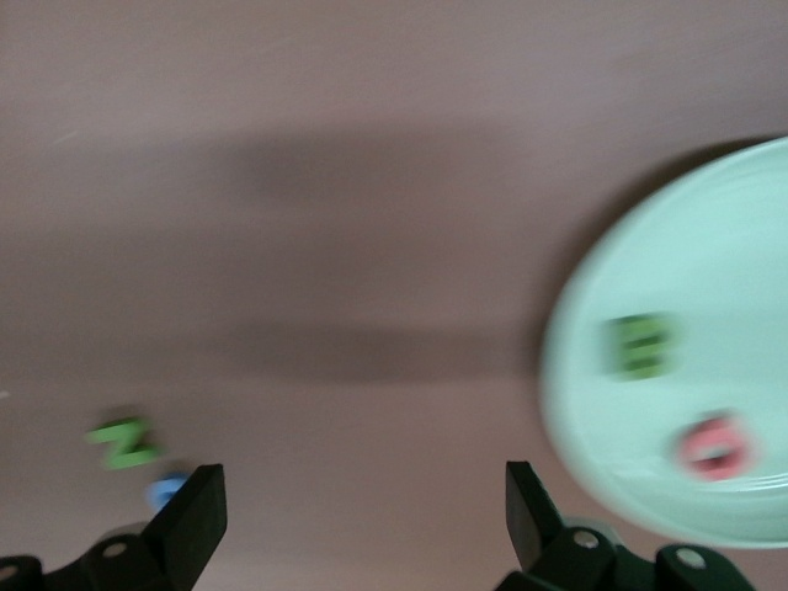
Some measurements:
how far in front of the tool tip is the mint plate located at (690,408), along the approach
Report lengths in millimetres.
approximately 74 millimetres
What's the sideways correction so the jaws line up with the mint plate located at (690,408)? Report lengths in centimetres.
16.0 centimetres to the right
